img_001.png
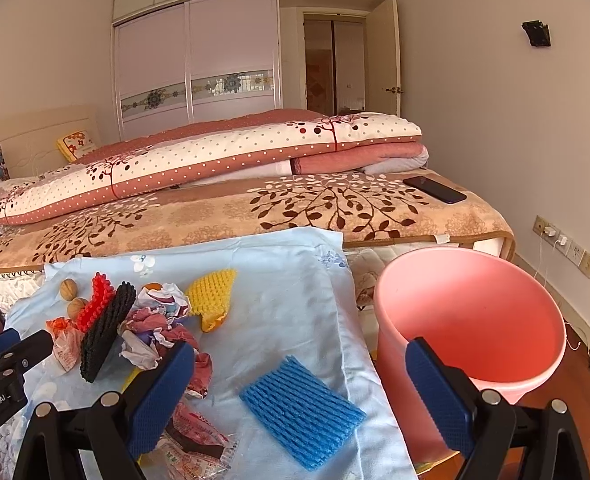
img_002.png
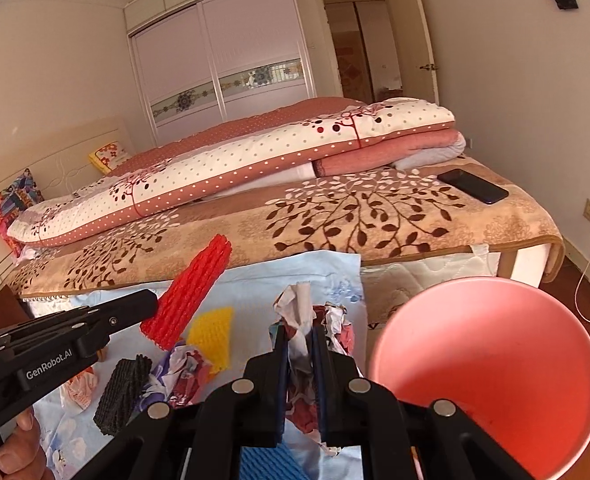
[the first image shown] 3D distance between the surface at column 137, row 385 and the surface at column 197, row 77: 285.2 centimetres
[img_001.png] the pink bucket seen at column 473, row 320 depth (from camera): 32.6 centimetres
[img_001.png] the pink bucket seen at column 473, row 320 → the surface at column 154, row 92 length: 303.4 centimetres
